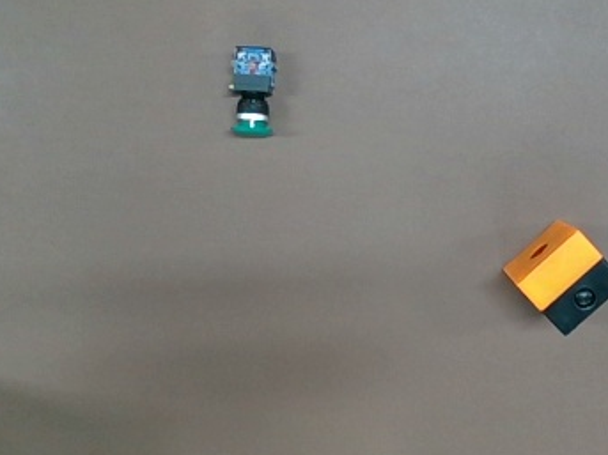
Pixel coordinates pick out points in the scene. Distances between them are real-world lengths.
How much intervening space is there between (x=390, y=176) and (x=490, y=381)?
226 mm

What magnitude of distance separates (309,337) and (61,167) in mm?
290

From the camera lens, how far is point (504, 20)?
24.20 inches

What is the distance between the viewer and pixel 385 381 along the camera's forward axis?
67.6cm

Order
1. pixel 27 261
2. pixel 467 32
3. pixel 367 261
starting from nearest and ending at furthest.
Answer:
pixel 467 32
pixel 367 261
pixel 27 261

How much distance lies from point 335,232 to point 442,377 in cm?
17.9

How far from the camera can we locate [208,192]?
0.673m

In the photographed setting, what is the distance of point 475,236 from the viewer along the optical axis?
645 millimetres

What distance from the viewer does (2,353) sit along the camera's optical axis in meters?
0.720

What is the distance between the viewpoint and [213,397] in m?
0.700

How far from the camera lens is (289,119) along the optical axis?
0.654 m

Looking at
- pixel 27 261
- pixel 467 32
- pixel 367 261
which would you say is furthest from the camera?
pixel 27 261

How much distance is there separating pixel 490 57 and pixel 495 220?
5.98 inches

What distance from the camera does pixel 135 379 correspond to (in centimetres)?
70.8

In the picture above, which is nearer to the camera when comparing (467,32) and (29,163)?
(467,32)

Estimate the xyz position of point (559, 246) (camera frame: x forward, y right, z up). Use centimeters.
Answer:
(57.0, 21.9, -1.7)

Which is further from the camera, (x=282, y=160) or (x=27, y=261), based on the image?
(x=27, y=261)

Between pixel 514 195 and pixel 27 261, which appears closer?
pixel 514 195

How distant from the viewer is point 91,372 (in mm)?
712

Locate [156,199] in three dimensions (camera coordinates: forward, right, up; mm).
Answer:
(680, -140, 27)

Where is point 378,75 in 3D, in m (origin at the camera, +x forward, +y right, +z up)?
(0.637, 0.070, 0.141)

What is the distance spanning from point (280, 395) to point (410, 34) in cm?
37.3

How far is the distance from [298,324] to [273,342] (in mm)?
31
